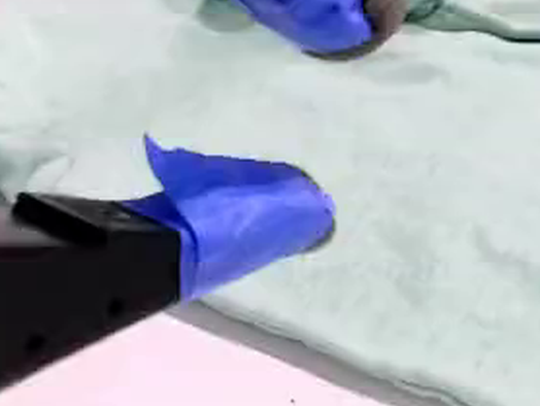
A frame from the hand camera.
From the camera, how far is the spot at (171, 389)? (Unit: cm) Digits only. 11.9
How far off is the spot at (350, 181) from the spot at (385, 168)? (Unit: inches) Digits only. 0.3
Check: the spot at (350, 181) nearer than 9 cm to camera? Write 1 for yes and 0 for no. 0
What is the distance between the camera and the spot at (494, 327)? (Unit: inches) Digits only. 4.5
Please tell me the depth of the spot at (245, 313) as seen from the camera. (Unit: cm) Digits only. 12.6
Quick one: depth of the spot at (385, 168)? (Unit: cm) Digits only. 14.7
